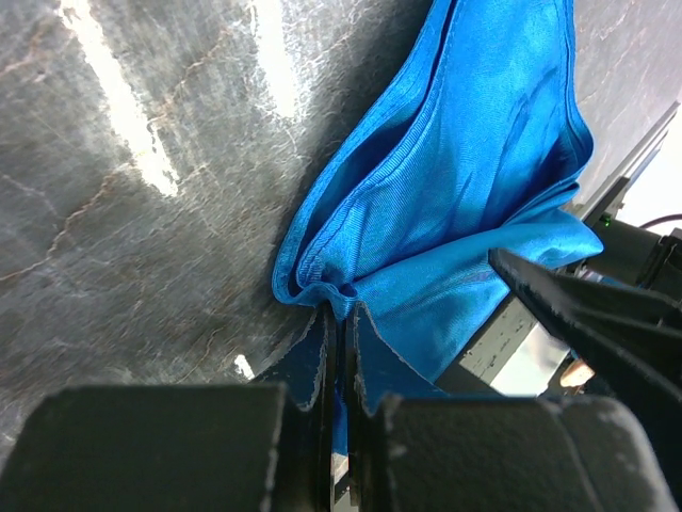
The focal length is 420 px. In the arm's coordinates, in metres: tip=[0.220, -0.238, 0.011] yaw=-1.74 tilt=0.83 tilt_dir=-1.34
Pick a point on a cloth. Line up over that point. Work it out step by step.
Cloth: pixel (463, 162)
Spot straight below the gripper: (330, 301)
Gap right in the picture ≈ 0.078 m
Gap up in the picture ≈ 0.032 m
Picture right, in the arm's axes = (cos(yaw), sin(yaw)) = (cos(-1.74), sin(-1.74)) = (-0.168, -0.986)
Picture up, in the arm's axes = (-sin(yaw), cos(yaw)) = (0.986, -0.168)
Move = gap right * picture right + gap up * picture up = 0.078 * (-0.168, -0.986) + 0.032 * (0.986, -0.168) = (0.018, -0.082) m
New position = tip + move = (0.220, -0.238) + (0.018, -0.082) = (0.238, -0.320) m
Length of the move = sqrt(0.018^2 + (-0.082)^2) = 0.084 m
Lined up already (within 0.02 m)? 0.084 >= 0.02, so no
